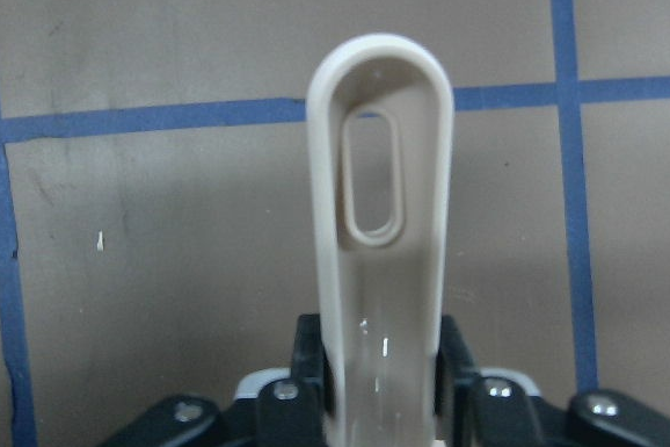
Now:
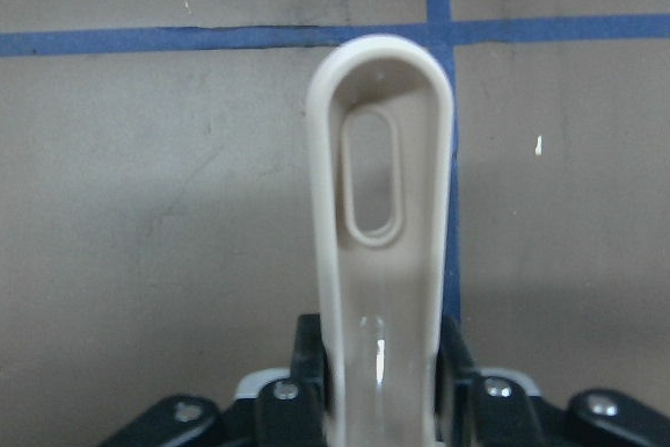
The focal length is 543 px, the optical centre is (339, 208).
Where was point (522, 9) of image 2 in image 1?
[74, 103]
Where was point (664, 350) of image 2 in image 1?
hidden
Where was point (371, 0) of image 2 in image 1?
out of view
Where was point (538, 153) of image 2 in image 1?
[100, 249]
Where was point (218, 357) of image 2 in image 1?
out of view
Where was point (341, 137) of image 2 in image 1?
moved
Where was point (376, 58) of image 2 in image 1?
moved
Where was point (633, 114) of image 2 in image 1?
[195, 203]
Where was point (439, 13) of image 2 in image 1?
out of view
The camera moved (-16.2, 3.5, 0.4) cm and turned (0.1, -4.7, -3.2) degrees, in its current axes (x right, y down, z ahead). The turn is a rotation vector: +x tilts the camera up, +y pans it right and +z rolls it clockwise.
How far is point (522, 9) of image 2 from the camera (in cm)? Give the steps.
Match in image 1: (74, 103)
Lens distortion: small
With the camera's turn undone = (74, 103) rotated by (-0.1, 4.7, 3.2) degrees = (133, 95)
Parallax in x = 133 - 522 = -389 px
Pixels from centre = 133 - 339 = -206 px
Depth = (focal length × move right - pixels from centre × move ahead) / parallax = (543 × (-16.2) - (-206) × 0.4) / (-389) = (-8796.6 - (-82.4)) / (-389) = -8714.2 / (-389) = 22.4 cm
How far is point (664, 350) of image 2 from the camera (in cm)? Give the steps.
Match in image 1: hidden, so can't triangulate
Depth ≈ 22.4 cm
